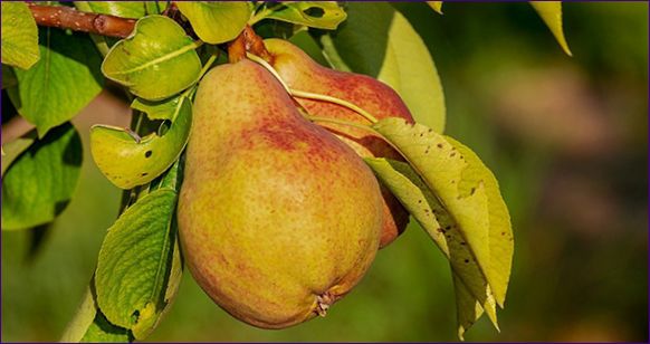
need width of the pear at (271,203)
a) 71 millimetres b) 107 millimetres
=> a) 71 millimetres
distance camera the pear at (271,203)
a) 595 millimetres b) 163 millimetres c) 311 millimetres
=> a) 595 millimetres
Figure out the length of the sunlit leaf at (458,196).
a) 79 millimetres b) 284 millimetres c) 149 millimetres d) 541 millimetres
=> a) 79 millimetres
How wide does the hand have to open to take the curled leaf at (139,264)?
a) 31 millimetres b) 15 millimetres
=> a) 31 millimetres
Compute the depth of the curled leaf at (139,264) in camera coordinates.
a) 972 millimetres b) 647 millimetres
=> b) 647 millimetres
